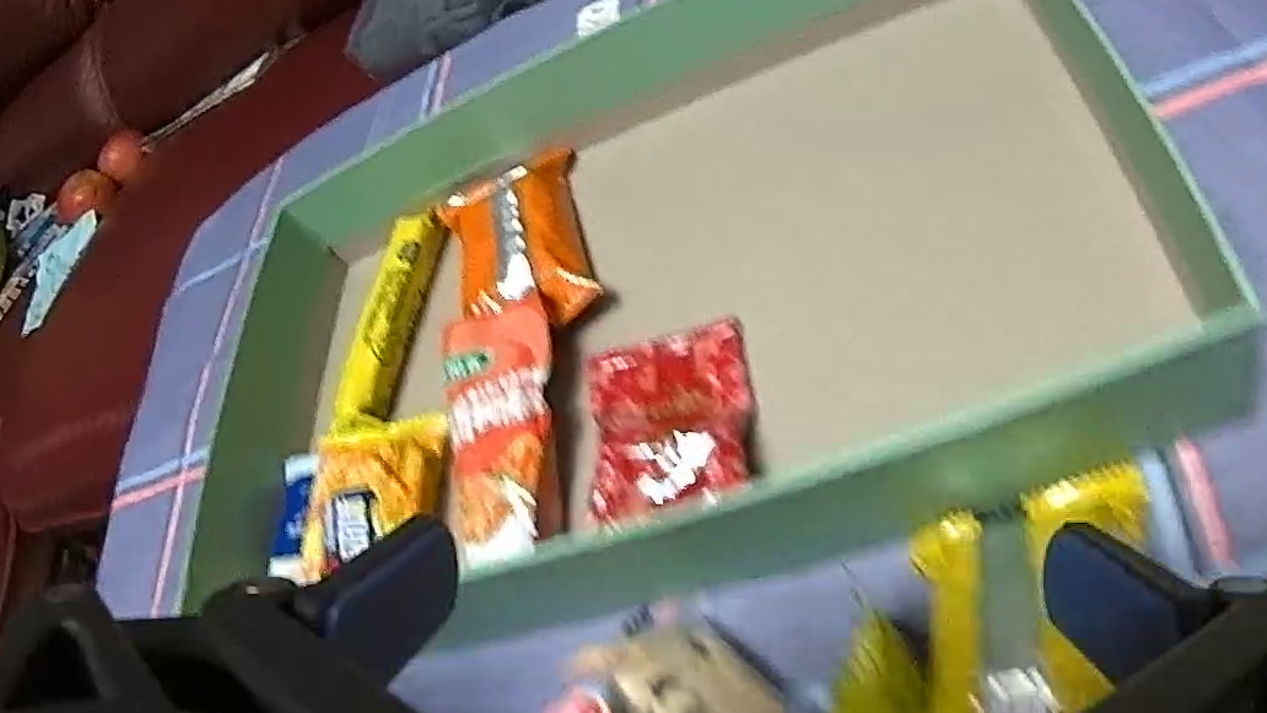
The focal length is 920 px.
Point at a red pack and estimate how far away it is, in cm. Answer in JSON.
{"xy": [668, 421], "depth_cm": 29.9}
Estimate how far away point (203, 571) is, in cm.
31.5
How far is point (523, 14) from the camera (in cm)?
56.1
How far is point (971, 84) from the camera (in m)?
0.351
